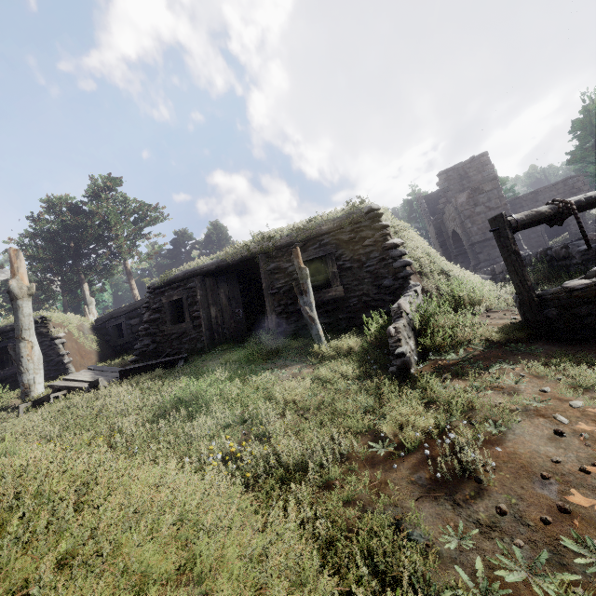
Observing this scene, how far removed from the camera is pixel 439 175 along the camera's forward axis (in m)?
27.5

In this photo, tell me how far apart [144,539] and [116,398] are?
571 cm

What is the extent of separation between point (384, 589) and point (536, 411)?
2138 mm

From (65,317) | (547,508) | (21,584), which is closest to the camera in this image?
(21,584)

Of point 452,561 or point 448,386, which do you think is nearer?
point 452,561

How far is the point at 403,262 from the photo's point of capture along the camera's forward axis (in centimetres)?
663

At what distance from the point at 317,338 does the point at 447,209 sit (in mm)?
22632

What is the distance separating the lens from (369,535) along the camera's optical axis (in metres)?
1.95

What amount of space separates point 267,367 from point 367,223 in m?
4.12

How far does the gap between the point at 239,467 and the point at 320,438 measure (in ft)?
2.97

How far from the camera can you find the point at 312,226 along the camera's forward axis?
7812 millimetres

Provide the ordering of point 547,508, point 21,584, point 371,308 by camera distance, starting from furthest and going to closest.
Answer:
point 371,308 > point 547,508 > point 21,584

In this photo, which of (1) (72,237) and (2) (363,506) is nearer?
(2) (363,506)

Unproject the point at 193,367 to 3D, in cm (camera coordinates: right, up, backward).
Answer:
(-264, -175, -752)

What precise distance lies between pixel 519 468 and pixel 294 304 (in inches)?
250

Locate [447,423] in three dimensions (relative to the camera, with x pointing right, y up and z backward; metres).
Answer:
(1.46, -1.22, -2.90)

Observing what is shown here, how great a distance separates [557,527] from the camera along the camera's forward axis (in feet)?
5.75

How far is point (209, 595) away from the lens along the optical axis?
131 cm

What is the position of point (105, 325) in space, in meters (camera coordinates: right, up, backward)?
(-9.78, -1.40, -15.15)

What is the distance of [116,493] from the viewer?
1.55 m

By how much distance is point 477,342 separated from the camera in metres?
4.55

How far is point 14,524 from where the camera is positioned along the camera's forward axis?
1123 millimetres

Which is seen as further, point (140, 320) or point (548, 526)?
point (140, 320)
